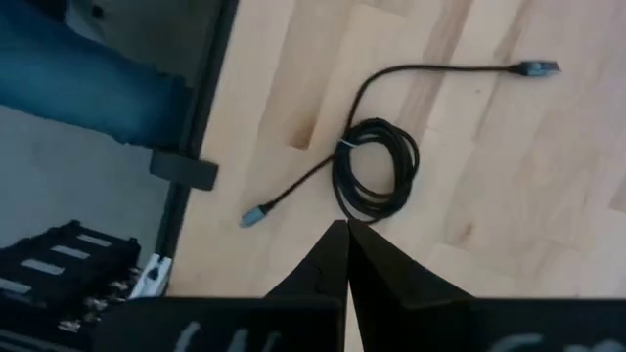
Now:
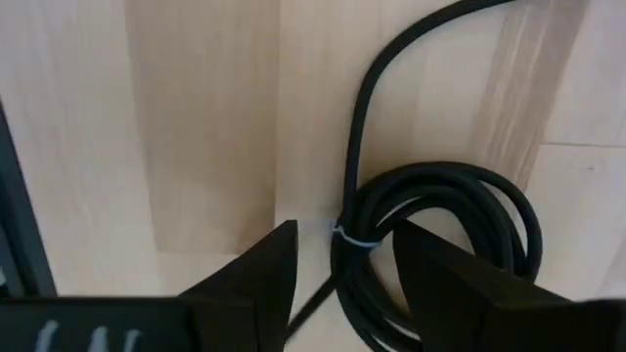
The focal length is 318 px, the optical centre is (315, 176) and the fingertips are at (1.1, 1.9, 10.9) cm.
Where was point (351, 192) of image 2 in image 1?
[348, 126]
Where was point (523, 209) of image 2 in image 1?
[415, 149]
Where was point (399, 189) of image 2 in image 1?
[367, 127]
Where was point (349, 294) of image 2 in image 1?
[337, 165]
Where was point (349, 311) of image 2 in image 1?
[334, 174]
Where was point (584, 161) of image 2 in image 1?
[442, 140]
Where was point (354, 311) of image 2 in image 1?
[336, 175]
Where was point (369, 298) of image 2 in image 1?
[346, 171]
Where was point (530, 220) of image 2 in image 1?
[416, 153]
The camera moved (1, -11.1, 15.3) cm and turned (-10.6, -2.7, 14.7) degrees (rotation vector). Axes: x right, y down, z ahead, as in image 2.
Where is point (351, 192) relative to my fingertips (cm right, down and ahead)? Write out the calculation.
Match in image 1: (348, 126)
Lens distortion: small
Without the rotation = (348, 126) rotated by (10.6, 2.7, -14.7) degrees = (343, 54)
Shift in y = 54 − 192 = -138 px
Pixels from centre = 54 − 176 = -122 px
Depth = (focal length × move down − pixels from centre × move ahead) ÷ shift = (318 × (-11.1) − (-122) × 15.3) ÷ (-138) = (-3529.8 − (-1866.6)) ÷ (-138) = -1663.2 ÷ (-138) = 12.1 cm
Right of the camera = (x − centre x) × depth ÷ focal length = (351 − 315) × 12.1 ÷ 318 = 1.4 cm
Down from the camera = (y − centre y) × depth ÷ focal length = (192 − 176) × 12.1 ÷ 318 = 0.6 cm
Offset = (right, down, depth) − fingertips = (1.4, 0.6, 12.1) − (1.1, 1.9, 10.9) = (0.3, -1.3, 1.2) cm
Is that point where the fingertips would close? maybe
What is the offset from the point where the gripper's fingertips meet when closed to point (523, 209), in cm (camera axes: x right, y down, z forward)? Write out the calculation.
Match in image 1: (415, 149)
Lens distortion: small
Without the rotation = (415, 149) rotated by (10.6, 2.7, -14.7) degrees = (418, 59)
Shift in y = 59 − 209 = -150 px
Pixels from centre = 59 − 176 = -117 px
Depth = (focal length × move down − pixels from centre × move ahead) ÷ shift = (318 × (-11.1) − (-117) × 15.3) ÷ (-150) = (-3529.8 − (-1790.1)) ÷ (-150) = -1739.7 ÷ (-150) = 11.6 cm
Right of the camera = (x − centre x) × depth ÷ focal length = (523 − 315) × 11.6 ÷ 318 = 7.6 cm
Down from the camera = (y − centre y) × depth ÷ focal length = (209 − 176) × 11.6 ÷ 318 = 1.2 cm
Offset = (right, down, depth) − fingertips = (7.6, 1.2, 11.6) − (1.1, 1.9, 10.9) = (6.5, -0.7, 0.7) cm
Is that point where the fingertips would close? no
